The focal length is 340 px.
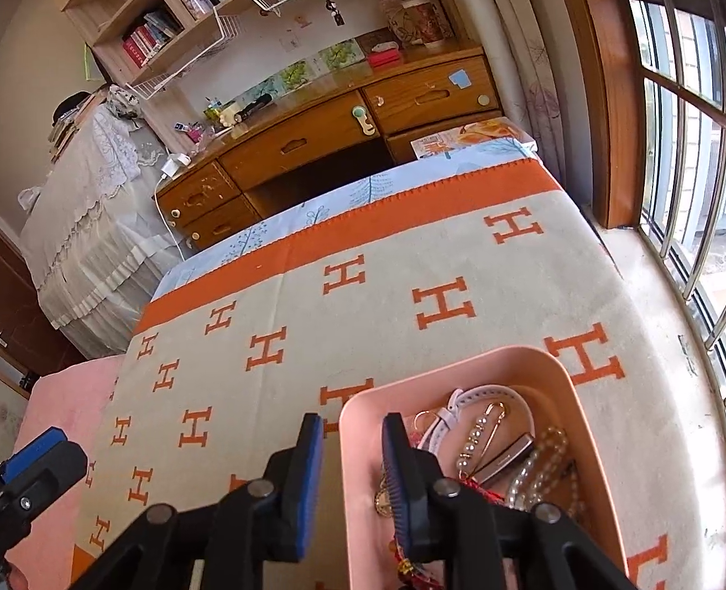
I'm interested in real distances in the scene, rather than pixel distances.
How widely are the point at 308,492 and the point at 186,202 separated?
1228 millimetres

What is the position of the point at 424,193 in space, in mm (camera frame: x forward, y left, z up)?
(385, -72, 121)

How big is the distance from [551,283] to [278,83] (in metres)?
1.427

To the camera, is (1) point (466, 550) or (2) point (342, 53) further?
(2) point (342, 53)

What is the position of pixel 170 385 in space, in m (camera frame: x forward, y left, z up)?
(0.359, 0.239, -0.106)

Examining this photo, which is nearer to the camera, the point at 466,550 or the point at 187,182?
the point at 466,550

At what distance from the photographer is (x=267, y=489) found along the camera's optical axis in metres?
0.072

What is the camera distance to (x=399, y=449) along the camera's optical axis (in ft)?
0.300

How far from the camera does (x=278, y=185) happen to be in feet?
3.622

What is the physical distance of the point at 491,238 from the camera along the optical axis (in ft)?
0.966

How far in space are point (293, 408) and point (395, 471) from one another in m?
0.195

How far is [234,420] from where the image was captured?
0.279m

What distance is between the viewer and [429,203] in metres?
0.367

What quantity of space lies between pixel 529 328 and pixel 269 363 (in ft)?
0.756

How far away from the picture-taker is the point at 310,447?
0.302ft

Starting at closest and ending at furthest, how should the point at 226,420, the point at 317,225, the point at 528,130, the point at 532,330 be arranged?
the point at 532,330 < the point at 226,420 < the point at 317,225 < the point at 528,130

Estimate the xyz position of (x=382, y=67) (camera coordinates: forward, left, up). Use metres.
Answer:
(0.790, -0.060, 0.639)

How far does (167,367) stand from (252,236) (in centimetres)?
24.1

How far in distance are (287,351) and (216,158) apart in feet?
2.964

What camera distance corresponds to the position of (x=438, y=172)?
41.1 cm

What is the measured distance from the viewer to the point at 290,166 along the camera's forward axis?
0.968m

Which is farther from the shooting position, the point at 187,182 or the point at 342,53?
the point at 342,53

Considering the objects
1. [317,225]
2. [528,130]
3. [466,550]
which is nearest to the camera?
[466,550]
